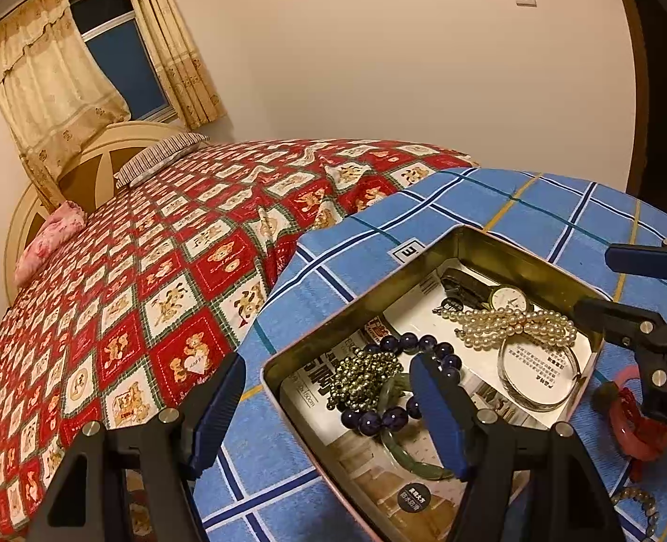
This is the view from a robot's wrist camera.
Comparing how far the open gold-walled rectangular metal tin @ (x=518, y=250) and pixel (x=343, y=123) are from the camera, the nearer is the open gold-walled rectangular metal tin @ (x=518, y=250).
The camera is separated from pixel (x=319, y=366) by 19.5 centimetres.
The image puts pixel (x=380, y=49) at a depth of 115.4 centimetres.
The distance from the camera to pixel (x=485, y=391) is 16.0 centimetres.
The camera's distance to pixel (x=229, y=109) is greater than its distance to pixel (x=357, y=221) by 161.3 centimetres.
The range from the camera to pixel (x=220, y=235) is 41.7 centimetres.
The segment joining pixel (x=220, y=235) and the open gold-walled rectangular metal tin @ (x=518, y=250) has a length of 38.9 centimetres.
